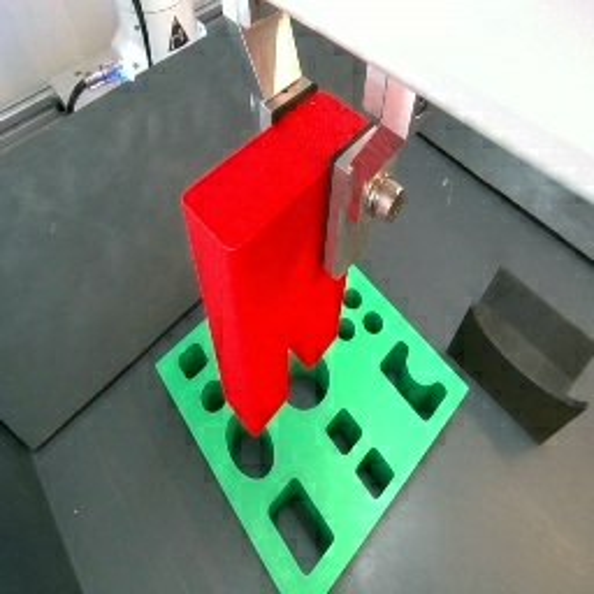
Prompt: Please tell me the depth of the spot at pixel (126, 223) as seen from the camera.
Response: 15.8 inches, roughly.

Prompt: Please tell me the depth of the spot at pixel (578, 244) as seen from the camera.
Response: 19.2 inches, roughly.

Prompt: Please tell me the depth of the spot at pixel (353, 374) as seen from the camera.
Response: 14.6 inches, roughly.

